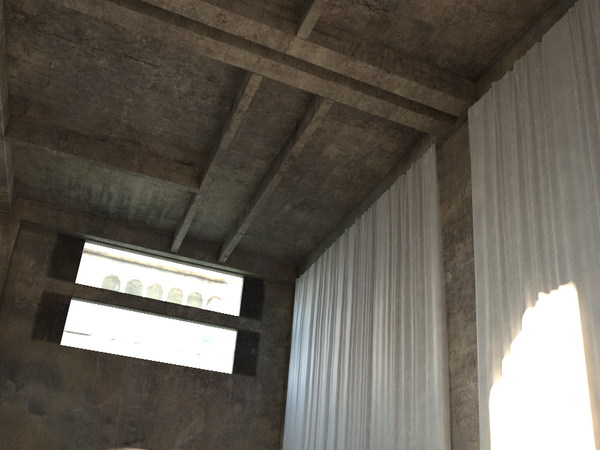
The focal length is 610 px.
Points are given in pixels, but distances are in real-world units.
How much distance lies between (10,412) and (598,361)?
13.6 m

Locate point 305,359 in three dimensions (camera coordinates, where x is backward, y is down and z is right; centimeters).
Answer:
(-1612, 361, 16)

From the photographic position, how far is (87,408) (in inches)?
608

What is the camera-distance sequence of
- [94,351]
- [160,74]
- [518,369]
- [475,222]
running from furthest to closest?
[94,351], [160,74], [475,222], [518,369]

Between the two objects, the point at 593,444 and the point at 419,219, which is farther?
the point at 419,219

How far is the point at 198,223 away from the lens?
17.4 metres

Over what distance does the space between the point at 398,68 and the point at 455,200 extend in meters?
2.59

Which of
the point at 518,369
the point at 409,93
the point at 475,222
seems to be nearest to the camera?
the point at 518,369

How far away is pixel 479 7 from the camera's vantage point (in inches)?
406

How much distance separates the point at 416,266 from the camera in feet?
38.1

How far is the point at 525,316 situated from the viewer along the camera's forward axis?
27.2ft

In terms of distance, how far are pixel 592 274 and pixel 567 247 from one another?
2.06ft

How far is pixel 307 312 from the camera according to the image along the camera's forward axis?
16964mm

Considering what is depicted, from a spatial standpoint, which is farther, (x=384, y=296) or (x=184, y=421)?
(x=184, y=421)

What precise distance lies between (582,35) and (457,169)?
3.30 meters

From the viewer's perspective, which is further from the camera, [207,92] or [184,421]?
[184,421]

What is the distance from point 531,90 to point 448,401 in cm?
514

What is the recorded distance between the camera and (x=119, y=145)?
14.5m

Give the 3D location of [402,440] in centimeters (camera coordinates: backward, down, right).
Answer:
(-1035, 380, 181)

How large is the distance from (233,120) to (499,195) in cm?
551

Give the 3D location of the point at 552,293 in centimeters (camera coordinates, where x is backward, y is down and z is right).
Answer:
(-797, 91, 338)

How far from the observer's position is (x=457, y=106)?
37.9 feet

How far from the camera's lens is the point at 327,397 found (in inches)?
554
